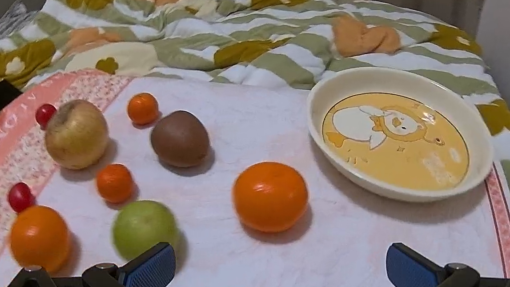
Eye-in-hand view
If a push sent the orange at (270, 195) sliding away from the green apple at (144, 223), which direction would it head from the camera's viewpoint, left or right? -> right
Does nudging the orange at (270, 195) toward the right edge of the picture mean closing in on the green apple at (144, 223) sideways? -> no
